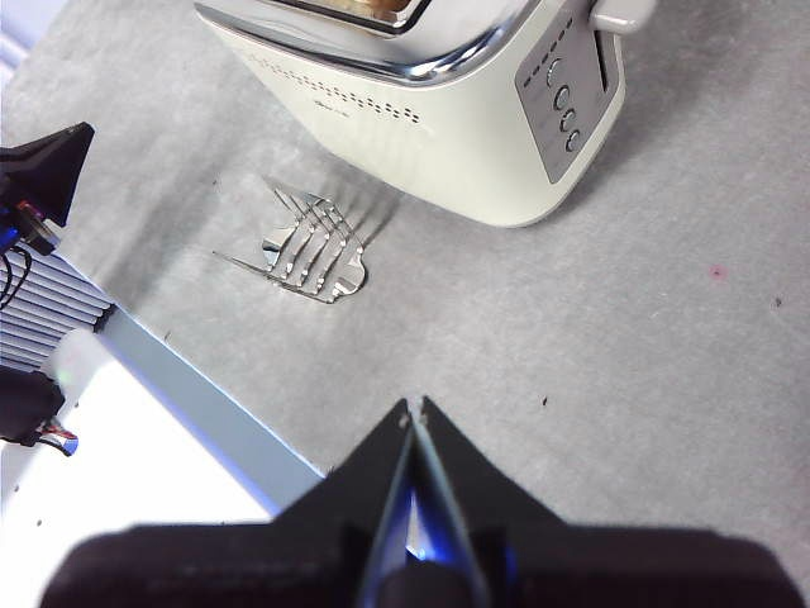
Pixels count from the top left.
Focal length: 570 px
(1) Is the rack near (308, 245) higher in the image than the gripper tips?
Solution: Yes
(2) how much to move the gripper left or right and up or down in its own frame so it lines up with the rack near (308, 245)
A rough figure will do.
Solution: Left 9 cm, down 6 cm
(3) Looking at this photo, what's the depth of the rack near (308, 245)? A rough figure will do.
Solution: Roughly 48 cm
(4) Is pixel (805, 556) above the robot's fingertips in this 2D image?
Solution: No
